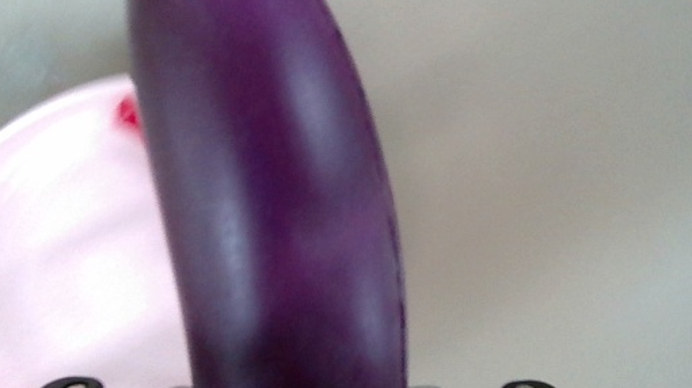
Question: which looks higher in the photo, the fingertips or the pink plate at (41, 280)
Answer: the pink plate at (41, 280)

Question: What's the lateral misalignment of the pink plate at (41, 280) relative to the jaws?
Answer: left: 0.123 m

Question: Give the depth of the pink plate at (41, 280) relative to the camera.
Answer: 0.227 m

